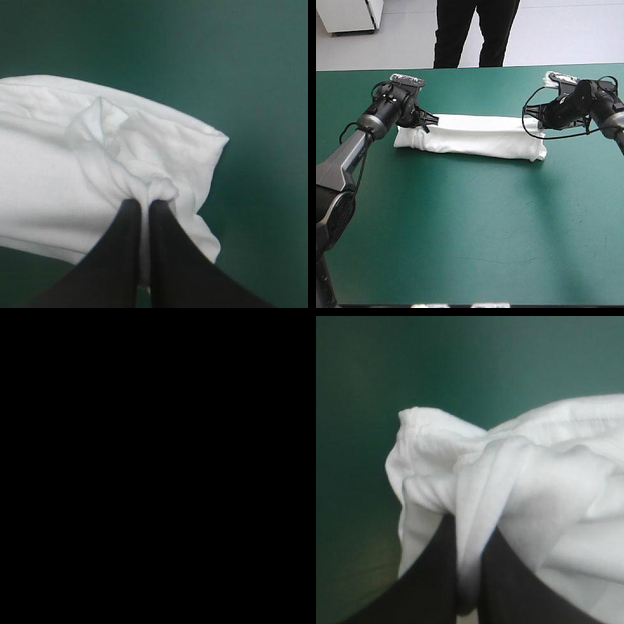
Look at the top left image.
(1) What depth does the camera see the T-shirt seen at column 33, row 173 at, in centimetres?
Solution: about 15.8 centimetres
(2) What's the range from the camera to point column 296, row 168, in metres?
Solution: about 0.204 metres
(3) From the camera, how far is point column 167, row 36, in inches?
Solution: about 9.0 inches
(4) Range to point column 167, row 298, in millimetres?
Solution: about 64 millimetres
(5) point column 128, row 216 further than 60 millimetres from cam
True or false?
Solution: true
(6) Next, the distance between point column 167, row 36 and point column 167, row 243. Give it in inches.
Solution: about 7.0 inches
